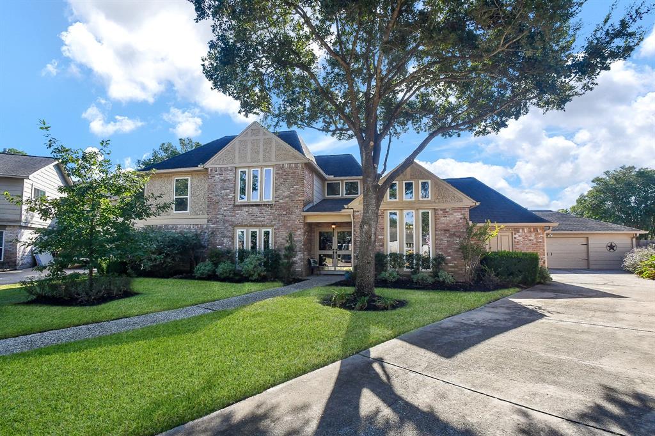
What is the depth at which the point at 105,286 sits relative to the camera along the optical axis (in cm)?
914

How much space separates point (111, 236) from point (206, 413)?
25.9 ft

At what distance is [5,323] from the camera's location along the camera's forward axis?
20.1 ft

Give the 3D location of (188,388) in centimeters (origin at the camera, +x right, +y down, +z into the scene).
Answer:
(-154, 189, 346)

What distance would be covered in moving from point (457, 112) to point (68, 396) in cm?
1273

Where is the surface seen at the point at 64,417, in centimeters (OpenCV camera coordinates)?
(-245, 186, 290)

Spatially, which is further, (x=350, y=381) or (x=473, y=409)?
(x=350, y=381)

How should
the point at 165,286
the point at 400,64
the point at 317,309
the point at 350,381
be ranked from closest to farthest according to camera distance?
the point at 350,381, the point at 317,309, the point at 400,64, the point at 165,286

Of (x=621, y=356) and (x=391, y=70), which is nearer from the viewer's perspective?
(x=621, y=356)

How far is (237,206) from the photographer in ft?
49.4

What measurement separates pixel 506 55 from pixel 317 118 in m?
6.36

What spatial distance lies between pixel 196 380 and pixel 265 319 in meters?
2.80

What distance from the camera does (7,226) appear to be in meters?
17.6

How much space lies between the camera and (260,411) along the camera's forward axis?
3043mm

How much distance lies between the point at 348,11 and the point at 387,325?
766 centimetres

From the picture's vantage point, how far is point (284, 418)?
2.92 m

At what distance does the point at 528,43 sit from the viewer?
314 inches

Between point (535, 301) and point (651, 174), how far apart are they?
122 ft

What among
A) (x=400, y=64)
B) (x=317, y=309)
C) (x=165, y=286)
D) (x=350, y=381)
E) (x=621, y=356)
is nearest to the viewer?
(x=350, y=381)

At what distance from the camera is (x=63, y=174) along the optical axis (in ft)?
74.5

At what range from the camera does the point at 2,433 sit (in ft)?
8.72

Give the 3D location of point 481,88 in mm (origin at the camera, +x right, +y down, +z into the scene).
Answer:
(5218, -4375, 10555)

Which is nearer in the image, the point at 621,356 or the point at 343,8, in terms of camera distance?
the point at 621,356
